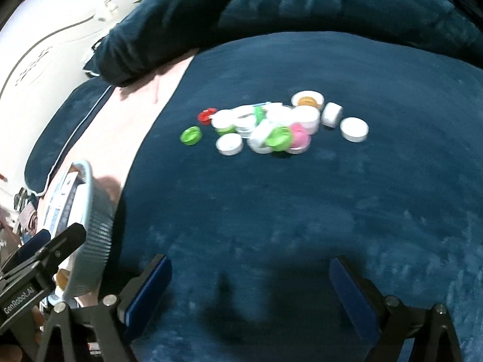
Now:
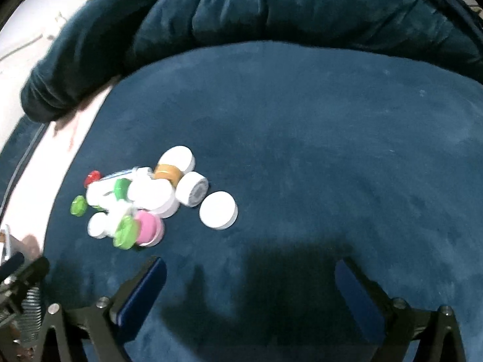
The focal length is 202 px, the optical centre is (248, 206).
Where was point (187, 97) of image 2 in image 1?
[291, 64]
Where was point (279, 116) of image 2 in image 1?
[374, 83]
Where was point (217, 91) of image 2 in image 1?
[319, 63]
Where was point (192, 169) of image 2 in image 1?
[323, 106]
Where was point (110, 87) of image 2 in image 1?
[192, 56]
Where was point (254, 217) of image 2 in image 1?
[377, 137]
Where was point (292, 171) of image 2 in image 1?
[393, 115]
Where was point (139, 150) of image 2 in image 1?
[259, 95]
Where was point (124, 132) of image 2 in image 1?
[231, 85]
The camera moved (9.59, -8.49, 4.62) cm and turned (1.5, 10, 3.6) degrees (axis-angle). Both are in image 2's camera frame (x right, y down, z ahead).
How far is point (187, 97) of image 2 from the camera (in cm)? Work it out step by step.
In image 1: (291, 64)
Lens distortion: too large to triangulate
Estimated depth ≈ 24.4 cm
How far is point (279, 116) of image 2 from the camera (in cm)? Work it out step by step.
In image 1: (374, 83)
Lens distortion: too large to triangulate
Estimated depth ≈ 18.8 cm
